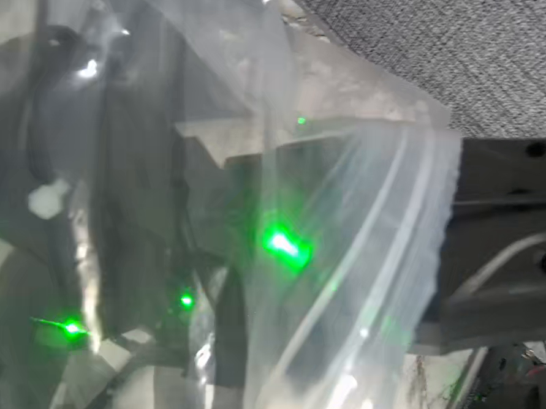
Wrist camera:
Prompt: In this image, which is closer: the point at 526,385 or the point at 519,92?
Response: the point at 526,385

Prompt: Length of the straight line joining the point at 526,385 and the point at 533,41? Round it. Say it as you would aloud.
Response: thirty-seven centimetres

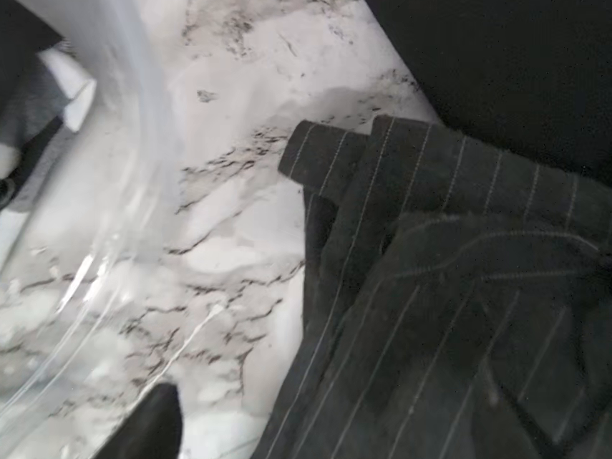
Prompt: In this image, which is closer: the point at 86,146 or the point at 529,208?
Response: the point at 529,208

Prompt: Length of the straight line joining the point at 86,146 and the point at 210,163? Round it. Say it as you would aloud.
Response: five centimetres

